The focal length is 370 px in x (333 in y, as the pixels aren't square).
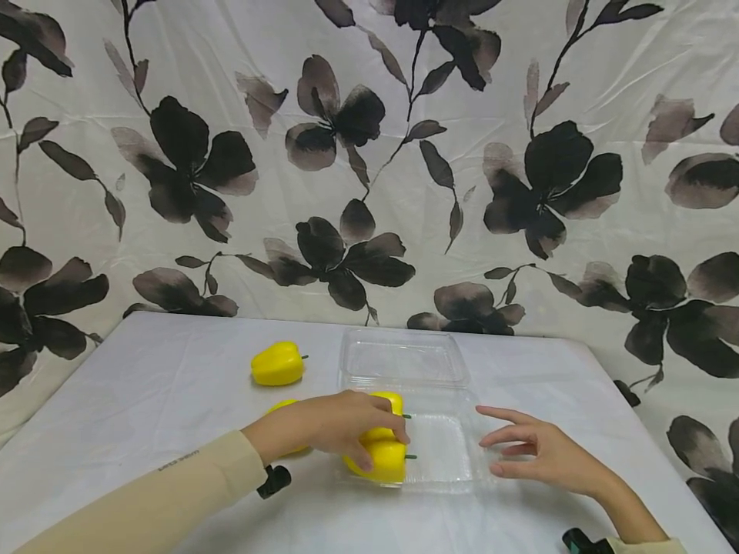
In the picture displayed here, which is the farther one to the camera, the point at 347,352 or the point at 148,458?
the point at 347,352

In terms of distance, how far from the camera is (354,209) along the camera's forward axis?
664 millimetres

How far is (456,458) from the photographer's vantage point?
0.57 metres

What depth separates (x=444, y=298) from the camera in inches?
30.73

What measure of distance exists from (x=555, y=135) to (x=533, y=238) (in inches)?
8.04

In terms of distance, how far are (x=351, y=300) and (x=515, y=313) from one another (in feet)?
1.17

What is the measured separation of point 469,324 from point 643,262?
337 mm

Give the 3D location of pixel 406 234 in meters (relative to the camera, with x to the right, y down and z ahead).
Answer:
(0.067, -0.085, 0.678)

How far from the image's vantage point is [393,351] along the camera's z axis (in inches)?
29.89

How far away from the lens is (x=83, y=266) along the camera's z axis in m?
0.64

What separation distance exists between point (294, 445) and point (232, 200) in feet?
1.53

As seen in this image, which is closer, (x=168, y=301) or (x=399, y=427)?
(x=399, y=427)

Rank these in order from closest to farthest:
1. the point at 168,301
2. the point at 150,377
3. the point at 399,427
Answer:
the point at 399,427, the point at 150,377, the point at 168,301

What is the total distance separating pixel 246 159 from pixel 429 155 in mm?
298

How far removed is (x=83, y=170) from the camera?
0.59 meters

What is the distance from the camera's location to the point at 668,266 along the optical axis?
1.967 ft

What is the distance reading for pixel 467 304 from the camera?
789 mm

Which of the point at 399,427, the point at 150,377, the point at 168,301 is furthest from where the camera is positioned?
the point at 168,301

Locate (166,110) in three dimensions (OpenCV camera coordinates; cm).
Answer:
(-31.7, -29.0, 57.6)

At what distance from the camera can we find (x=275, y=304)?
0.80 m

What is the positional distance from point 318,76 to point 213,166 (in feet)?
0.78

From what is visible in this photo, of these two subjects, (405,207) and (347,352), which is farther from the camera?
(347,352)

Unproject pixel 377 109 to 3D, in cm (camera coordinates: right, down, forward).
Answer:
(1.1, -26.5, 53.2)
